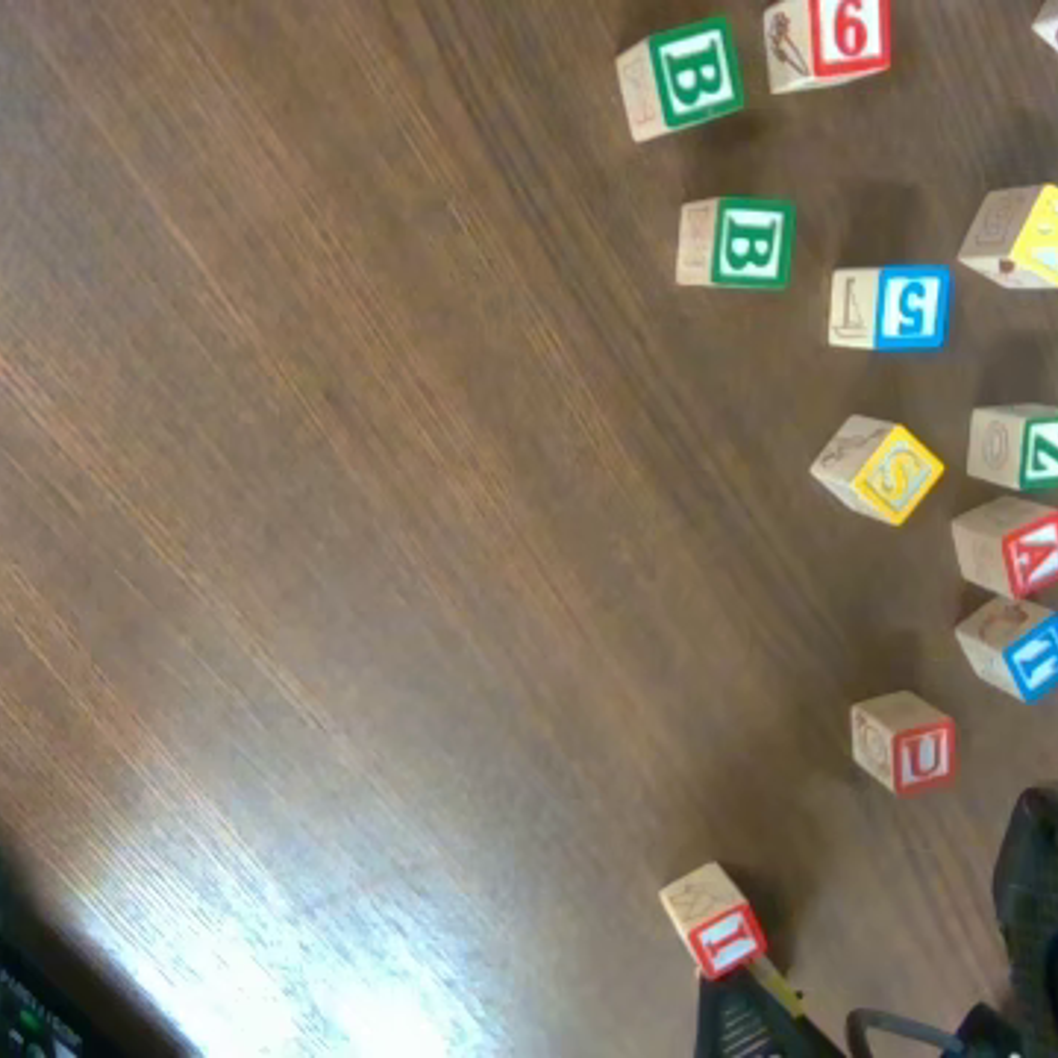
(1) To reach the cube at pixel <680, 72>, does the block at pixel <874, 468> need to go left or right, judging by the image?
Solution: left
(2) Direction in the image for moving the cube at pixel <680, 72> to the block at pixel <874, 468>? Answer up or down.
Solution: down
(3) Is the block at pixel <874, 468> over 0.019 m across?
Solution: yes
